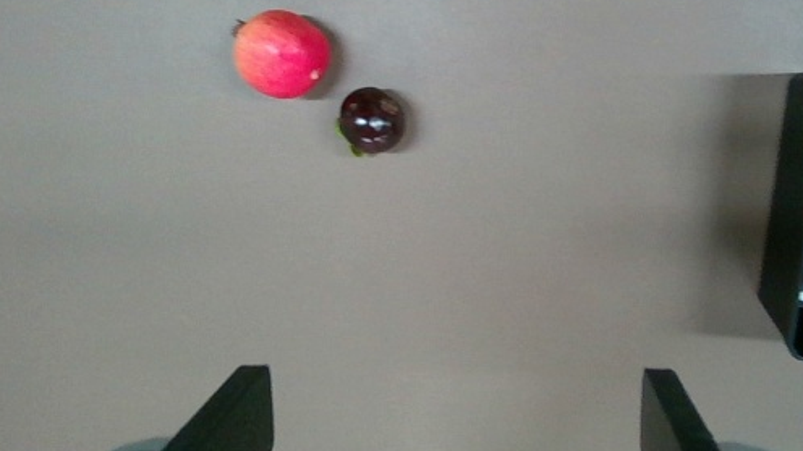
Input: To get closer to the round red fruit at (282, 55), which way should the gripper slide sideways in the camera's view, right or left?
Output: left
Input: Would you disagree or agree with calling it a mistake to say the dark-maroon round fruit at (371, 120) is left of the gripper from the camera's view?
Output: disagree
